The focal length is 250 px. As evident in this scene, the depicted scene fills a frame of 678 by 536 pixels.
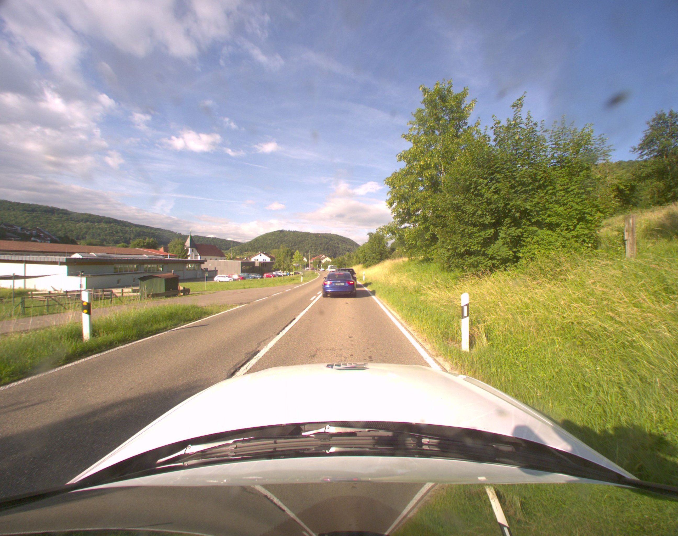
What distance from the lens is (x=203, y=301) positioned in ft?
46.5

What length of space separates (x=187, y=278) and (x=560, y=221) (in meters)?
71.4

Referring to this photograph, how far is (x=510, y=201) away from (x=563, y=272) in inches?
183

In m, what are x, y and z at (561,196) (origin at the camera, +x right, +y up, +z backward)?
(8.98, 2.83, -10.48)

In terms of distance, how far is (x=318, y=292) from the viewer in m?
16.6

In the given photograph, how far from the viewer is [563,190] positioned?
10.5m

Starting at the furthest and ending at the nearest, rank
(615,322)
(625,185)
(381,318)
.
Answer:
(625,185)
(381,318)
(615,322)

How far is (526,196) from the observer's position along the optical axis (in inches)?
434

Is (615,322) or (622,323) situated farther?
(615,322)

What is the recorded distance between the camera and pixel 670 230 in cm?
882

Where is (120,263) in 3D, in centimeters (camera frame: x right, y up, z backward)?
(-4040, 52, -4592)

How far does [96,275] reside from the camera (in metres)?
40.8

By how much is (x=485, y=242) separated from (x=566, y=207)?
3.19 meters

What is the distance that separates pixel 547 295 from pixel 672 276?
6.13 feet

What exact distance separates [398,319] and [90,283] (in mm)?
50205

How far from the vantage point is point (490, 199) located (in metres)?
10.4

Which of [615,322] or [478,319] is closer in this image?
[615,322]

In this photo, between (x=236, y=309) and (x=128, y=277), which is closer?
(x=236, y=309)

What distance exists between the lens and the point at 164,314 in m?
7.20

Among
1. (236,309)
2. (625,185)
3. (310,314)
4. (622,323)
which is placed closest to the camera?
(622,323)

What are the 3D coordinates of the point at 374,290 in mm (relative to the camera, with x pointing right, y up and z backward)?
(2048, -1540, -16809)

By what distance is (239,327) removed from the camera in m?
6.65

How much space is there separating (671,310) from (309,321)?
23.1ft
